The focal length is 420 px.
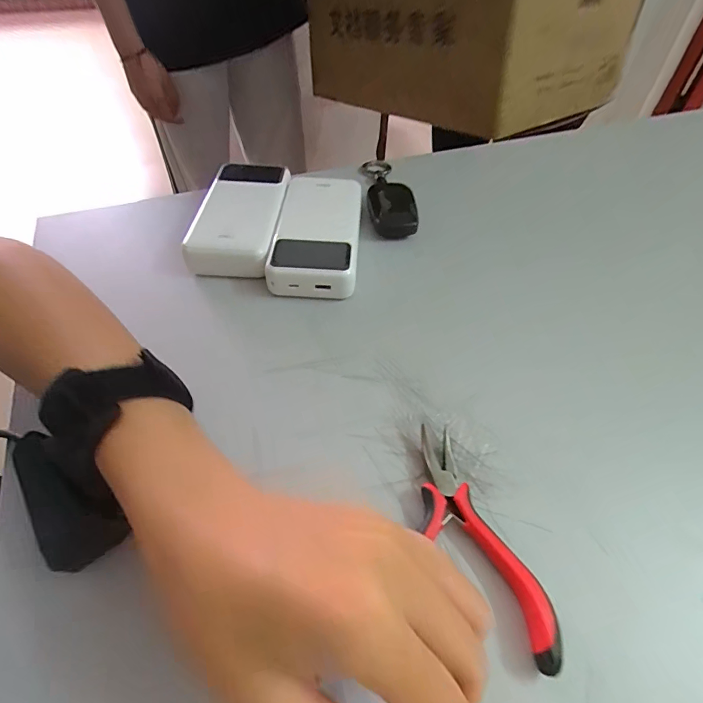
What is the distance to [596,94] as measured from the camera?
2.068 ft

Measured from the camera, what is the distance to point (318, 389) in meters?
0.28

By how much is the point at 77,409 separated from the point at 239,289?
179 millimetres

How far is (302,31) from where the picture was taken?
0.78 meters

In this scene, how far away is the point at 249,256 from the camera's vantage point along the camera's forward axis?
0.33 meters

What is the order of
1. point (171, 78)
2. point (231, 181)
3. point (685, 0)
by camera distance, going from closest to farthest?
point (231, 181), point (171, 78), point (685, 0)

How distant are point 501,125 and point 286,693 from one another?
0.61 metres

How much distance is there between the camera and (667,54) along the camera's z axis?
1501mm

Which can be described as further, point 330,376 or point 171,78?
point 171,78

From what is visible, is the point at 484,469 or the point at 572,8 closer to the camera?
the point at 484,469

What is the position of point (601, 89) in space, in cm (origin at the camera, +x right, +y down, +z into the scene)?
(37.1, -39.0, 63.1)

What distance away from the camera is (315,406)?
0.893 feet

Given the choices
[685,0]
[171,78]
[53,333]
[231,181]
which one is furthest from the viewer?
[685,0]

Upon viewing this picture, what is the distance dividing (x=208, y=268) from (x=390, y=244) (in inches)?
6.55

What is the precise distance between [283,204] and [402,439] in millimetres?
234

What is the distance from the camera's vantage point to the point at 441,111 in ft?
2.09

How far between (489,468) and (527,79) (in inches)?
20.84

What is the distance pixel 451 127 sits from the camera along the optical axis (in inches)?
25.61

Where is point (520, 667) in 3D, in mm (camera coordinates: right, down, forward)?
(76, 141, 190)

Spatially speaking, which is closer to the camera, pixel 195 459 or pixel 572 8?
pixel 195 459

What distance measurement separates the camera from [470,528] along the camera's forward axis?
0.715 ft

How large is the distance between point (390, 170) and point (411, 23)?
0.24 m

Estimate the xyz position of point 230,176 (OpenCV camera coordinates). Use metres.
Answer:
(-0.111, -0.161, 0.390)
